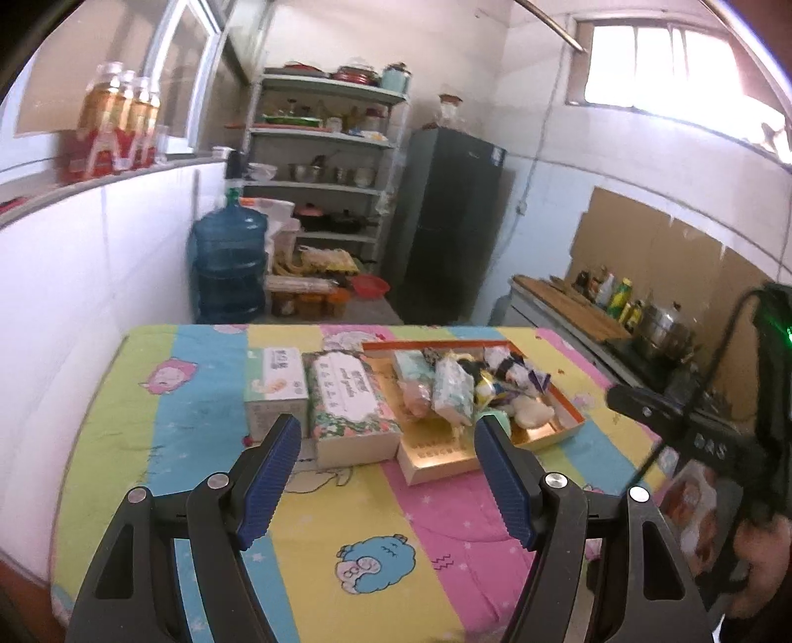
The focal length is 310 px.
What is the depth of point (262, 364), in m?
0.315
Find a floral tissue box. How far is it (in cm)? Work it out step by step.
Location: (349, 400)
Opposite edges: (311, 411), (387, 403)
Span in the image = √((387 − 311)² + (411 − 403)²) = 76 px
Actual span ≈ 8.0 cm
Depth = focal length × actual span / span in the image = 310 × 8.0 / 76 = 32.6 cm
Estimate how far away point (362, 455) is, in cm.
29.6
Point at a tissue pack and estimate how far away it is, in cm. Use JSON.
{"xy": [453, 393], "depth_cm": 35.0}
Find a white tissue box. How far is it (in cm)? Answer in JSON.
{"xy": [275, 386], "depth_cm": 29.1}
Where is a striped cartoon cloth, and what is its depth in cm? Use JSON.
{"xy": [376, 544], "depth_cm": 23.3}
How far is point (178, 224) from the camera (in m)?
0.670
